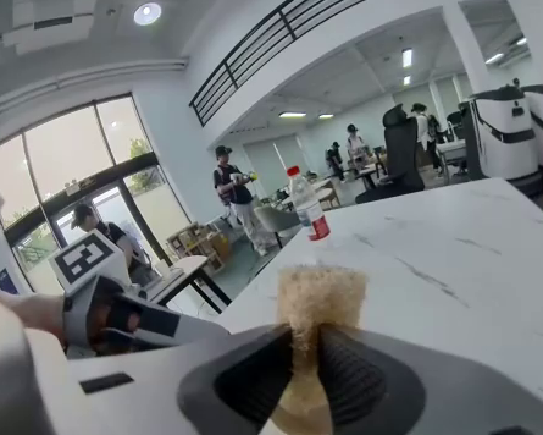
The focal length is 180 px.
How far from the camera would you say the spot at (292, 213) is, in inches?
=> Estimated at 57.9 in.
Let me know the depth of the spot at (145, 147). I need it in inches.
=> About 150.3 in from the camera.
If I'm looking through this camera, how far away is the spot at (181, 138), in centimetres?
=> The spot at (181, 138) sits about 406.0 cm away.
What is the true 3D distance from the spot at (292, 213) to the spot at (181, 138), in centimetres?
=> The distance is about 387.8 cm.
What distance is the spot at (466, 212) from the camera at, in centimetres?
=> 27.3 cm from the camera.
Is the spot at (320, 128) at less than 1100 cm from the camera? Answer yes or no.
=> yes
